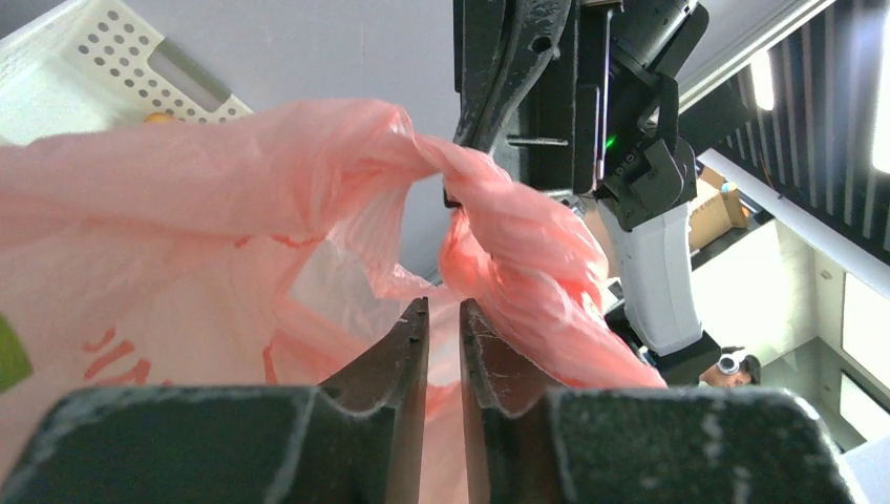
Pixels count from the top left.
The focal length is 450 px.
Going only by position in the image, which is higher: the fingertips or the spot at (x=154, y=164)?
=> the spot at (x=154, y=164)
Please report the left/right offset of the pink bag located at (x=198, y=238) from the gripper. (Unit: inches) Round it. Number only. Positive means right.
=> -3
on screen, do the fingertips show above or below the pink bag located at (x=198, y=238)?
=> below
